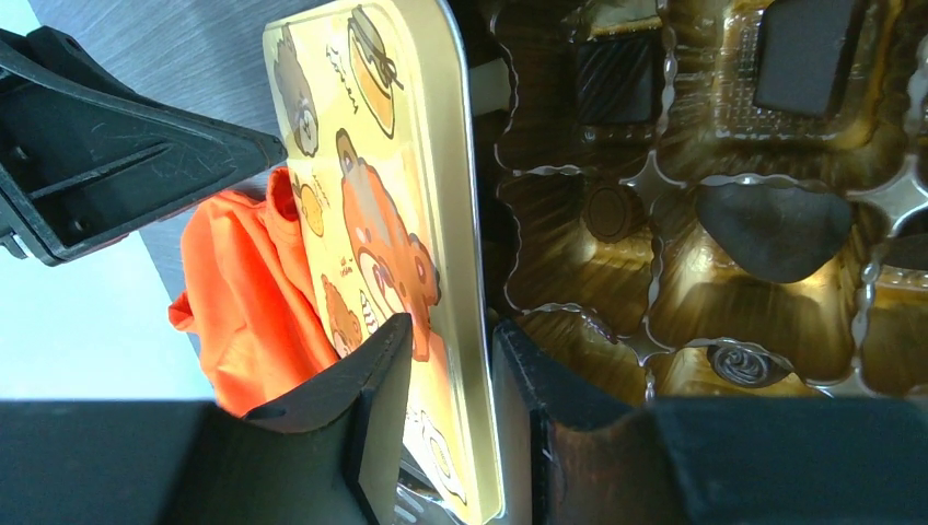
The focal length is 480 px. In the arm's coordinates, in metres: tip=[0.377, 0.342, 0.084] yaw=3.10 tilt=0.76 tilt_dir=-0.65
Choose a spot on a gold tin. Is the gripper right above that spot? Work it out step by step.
Gold tin: pixel (366, 59)
Going straight down, the gripper lands at: (448, 325)
Offset right in the image ≈ -0.027 m
Offset up in the image ≈ 0.077 m
Image right, in the arm's axes = (cos(yaw), sin(yaw)) = (cos(3.10), sin(3.10)) = (-0.999, 0.042)
Image up, in the arm's axes = (-sin(yaw), cos(yaw)) = (-0.042, -0.999)
Move = offset right × image right + offset up × image up = -0.027 × (-0.999, 0.042) + 0.077 × (-0.042, -0.999) = (0.024, -0.078) m
New position = tip + move = (0.377, 0.342) + (0.024, -0.078) = (0.401, 0.264) m
Length of the move = √(0.024² + (-0.078)²) = 0.082 m
Lined up (within 0.02 m)? 0.082 ≥ 0.02, so no
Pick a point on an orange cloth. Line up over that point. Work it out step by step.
Orange cloth: pixel (246, 303)
Going straight down, the gripper lands at: (448, 325)
Offset right in the image ≈ -0.193 m
Offset up in the image ≈ -0.076 m (measured in the arm's xy plane; from this camera angle, the point appears above the landing spot)
Image right, in the arm's axes = (cos(yaw), sin(yaw)) = (cos(3.10), sin(3.10)) = (-0.999, 0.042)
Image up, in the arm's axes = (-sin(yaw), cos(yaw)) = (-0.042, -0.999)
Move = offset right × image right + offset up × image up = -0.193 × (-0.999, 0.042) + (-0.076) × (-0.042, -0.999) = (0.196, 0.068) m
New position = tip + move = (0.377, 0.342) + (0.196, 0.068) = (0.573, 0.410) m
Length of the move = √(0.196² + 0.068²) = 0.207 m
Lined up before the move (within 0.02 m)? 0.207 ≥ 0.02, so no
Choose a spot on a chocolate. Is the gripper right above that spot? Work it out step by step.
Chocolate: pixel (810, 27)
Going straight down, the gripper lands at: (448, 325)
Offset right in the image ≈ 0.070 m
Offset up in the image ≈ 0.085 m
Image right, in the arm's axes = (cos(yaw), sin(yaw)) = (cos(3.10), sin(3.10)) = (-0.999, 0.042)
Image up, in the arm's axes = (-sin(yaw), cos(yaw)) = (-0.042, -0.999)
Move = offset right × image right + offset up × image up = 0.070 × (-0.999, 0.042) + 0.085 × (-0.042, -0.999) = (-0.074, -0.082) m
New position = tip + move = (0.377, 0.342) + (-0.074, -0.082) = (0.303, 0.260) m
Length of the move = √((-0.074)² + (-0.082)²) = 0.110 m
Lined up (within 0.02 m)? 0.110 ≥ 0.02, so no
